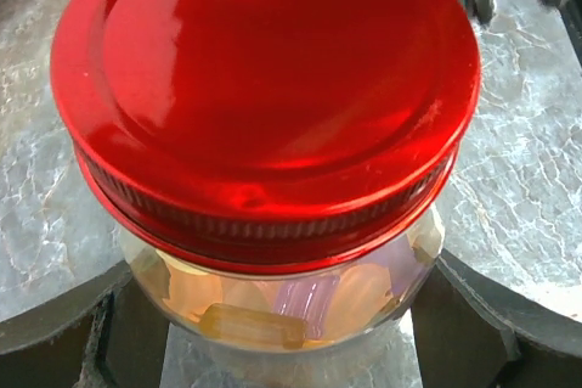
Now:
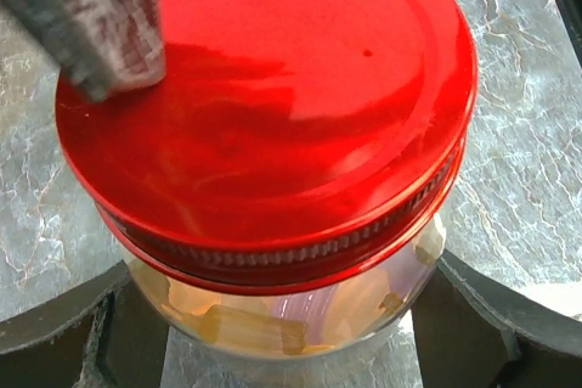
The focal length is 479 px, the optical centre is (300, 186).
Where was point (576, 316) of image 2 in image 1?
[575, 316]
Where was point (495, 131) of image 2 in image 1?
[493, 130]
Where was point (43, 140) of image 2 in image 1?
[47, 146]
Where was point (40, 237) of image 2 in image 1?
[44, 240]
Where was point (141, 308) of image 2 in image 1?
on the gripper
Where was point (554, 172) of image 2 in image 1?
[553, 170]
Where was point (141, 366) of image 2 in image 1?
on the gripper
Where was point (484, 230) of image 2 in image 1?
[482, 228]
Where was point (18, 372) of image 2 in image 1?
on the gripper
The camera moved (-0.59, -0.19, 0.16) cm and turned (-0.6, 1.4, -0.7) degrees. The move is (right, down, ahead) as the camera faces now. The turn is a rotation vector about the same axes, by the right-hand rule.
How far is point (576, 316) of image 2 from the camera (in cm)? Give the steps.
Same point in image 1: (575, 316)
Lens distortion: small
Without the rotation = (575, 316) rotated by (0.6, -1.4, 0.7) degrees = (557, 312)
Disparity in x = 557 - 576 = -19 px
Pixels from centre = 557 - 300 = 257 px
Depth = (focal length * move right - pixels from centre * move ahead) / disparity = (479 * (-0.59) - 257 * 0.16) / (-19) = (-282.61 - 41.12) / (-19) = -323.73 / (-19) = 17.0 cm
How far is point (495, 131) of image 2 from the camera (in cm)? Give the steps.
Same point in image 1: (493, 130)
Lens distortion: small
Without the rotation = (493, 130) rotated by (0.6, -1.4, 0.7) degrees = (480, 128)
Disparity in x = 480 - 495 = -15 px
Pixels from centre = 480 - 300 = 180 px
Depth = (focal length * move right - pixels from centre * move ahead) / disparity = (479 * (-0.59) - 180 * 0.16) / (-15) = (-282.61 - 28.8) / (-15) = -311.41 / (-15) = 20.8 cm
